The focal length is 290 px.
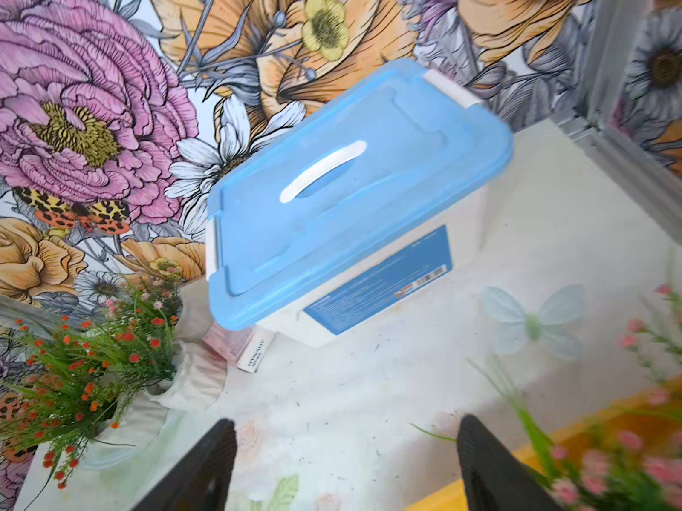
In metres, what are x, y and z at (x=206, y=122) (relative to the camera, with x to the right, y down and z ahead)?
(-0.201, -0.185, 0.437)

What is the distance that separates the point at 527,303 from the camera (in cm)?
33.8

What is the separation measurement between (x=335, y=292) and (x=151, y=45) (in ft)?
1.189

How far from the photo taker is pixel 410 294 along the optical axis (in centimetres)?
40.0

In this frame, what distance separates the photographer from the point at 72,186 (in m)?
0.481

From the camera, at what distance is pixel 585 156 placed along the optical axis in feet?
1.331

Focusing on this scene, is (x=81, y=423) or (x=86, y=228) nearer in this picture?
(x=81, y=423)

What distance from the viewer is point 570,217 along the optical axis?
1.206 ft

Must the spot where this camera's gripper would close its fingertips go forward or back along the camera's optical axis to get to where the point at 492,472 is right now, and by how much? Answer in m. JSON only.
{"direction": "back", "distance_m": 0.024}

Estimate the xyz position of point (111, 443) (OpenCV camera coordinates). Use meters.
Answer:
(-0.356, 0.272, 0.435)

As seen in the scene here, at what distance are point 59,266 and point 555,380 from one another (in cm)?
87.1

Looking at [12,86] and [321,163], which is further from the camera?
[12,86]

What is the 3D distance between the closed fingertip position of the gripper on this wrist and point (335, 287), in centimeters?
22.5

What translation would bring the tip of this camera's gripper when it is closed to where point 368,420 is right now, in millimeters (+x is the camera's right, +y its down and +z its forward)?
(32, 135, 251)

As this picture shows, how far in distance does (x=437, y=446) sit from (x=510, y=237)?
0.864ft

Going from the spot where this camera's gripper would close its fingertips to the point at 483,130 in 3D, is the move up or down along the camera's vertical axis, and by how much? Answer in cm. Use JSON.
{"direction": "up", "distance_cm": 15.6}

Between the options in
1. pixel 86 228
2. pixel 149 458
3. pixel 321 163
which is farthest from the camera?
pixel 86 228

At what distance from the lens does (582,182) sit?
385 millimetres

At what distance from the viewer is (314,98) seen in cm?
43.2

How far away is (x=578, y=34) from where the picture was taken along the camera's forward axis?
41.2cm

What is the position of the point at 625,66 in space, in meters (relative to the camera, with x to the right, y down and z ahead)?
(0.387, -0.239, 0.397)

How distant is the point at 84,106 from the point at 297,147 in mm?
301

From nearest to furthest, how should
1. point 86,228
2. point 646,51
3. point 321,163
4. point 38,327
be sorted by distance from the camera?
point 321,163 → point 646,51 → point 86,228 → point 38,327

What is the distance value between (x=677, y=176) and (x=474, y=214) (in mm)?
301

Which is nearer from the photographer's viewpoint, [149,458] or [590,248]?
[590,248]

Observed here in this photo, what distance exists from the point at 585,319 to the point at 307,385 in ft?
1.132

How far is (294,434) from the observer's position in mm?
372
